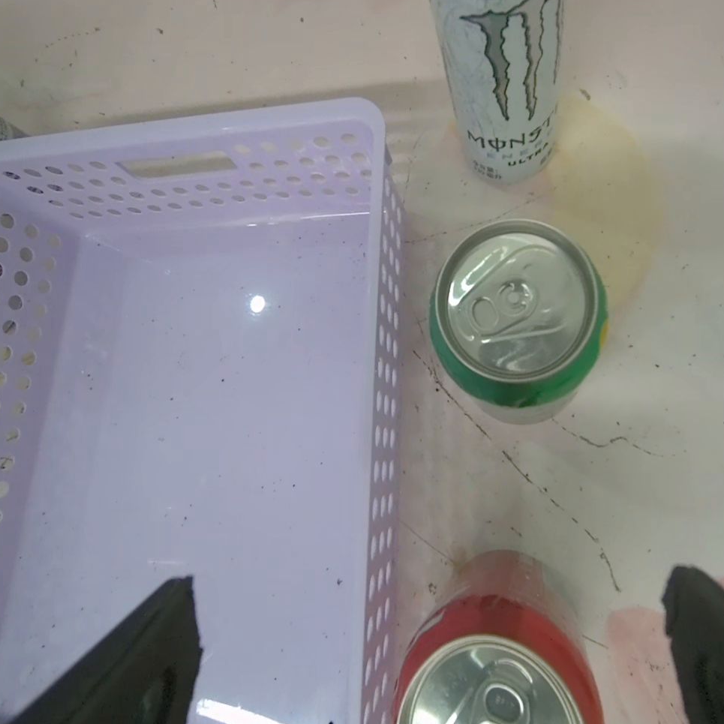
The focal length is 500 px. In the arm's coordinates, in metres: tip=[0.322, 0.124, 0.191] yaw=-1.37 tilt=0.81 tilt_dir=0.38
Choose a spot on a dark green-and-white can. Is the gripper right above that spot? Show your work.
Dark green-and-white can: pixel (518, 299)
Where the gripper would land: (492, 536)
Gap right in the image: about 0.019 m
Gap up in the image: about 0.077 m
Image right, in the arm's axes = (cos(yaw), sin(yaw)) = (cos(-1.37), sin(-1.37)) = (0.199, -0.980)
Image up, in the arm's axes = (-sin(yaw), cos(yaw)) = (0.980, 0.199)
Move = gap right * image right + gap up * image up = 0.019 * (0.199, -0.980) + 0.077 * (0.980, 0.199) = (0.079, -0.003) m
Target = tip + move = (0.322, 0.124) + (0.079, -0.003) = (0.401, 0.121) m
Length of the move = sqrt(0.079^2 + (-0.003)^2) = 0.079 m
Lined up (within 0.02 m)? 0.079 >= 0.02, so no
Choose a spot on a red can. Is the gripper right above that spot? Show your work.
Red can: pixel (497, 700)
Where the gripper would land: (492, 536)
Gap right in the image: about 0.007 m
Gap up in the image: about -0.034 m
Image right, in the arm's axes = (cos(yaw), sin(yaw)) = (cos(-1.37), sin(-1.37)) = (0.199, -0.980)
Image up, in the arm's axes = (-sin(yaw), cos(yaw)) = (0.980, 0.199)
Move = gap right * image right + gap up * image up = 0.007 * (0.199, -0.980) + (-0.034) * (0.980, 0.199) = (-0.032, -0.014) m
Target = tip + move = (0.322, 0.124) + (-0.032, -0.014) = (0.290, 0.110) m
Length of the move = sqrt((-0.032)^2 + (-0.014)^2) = 0.035 m
Lined up (within 0.02 m)? 0.035 >= 0.02, so no
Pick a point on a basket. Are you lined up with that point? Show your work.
Basket: pixel (142, 406)
Where the gripper would land: (492, 536)
Gap right in the image: about -0.216 m
Gap up in the image: about 0.065 m
Image right, in the arm's axes = (cos(yaw), sin(yaw)) = (cos(-1.37), sin(-1.37)) = (0.199, -0.980)
Image up, in the arm's axes = (-sin(yaw), cos(yaw)) = (0.980, 0.199)
Move = gap right * image right + gap up * image up = -0.216 * (0.199, -0.980) + 0.065 * (0.980, 0.199) = (0.021, 0.225) m
Target = tip + move = (0.322, 0.124) + (0.021, 0.225) = (0.343, 0.349) m
Length of the move = sqrt(0.021^2 + 0.225^2) = 0.226 m
Lined up (within 0.02 m)? 0.226 >= 0.02, so no
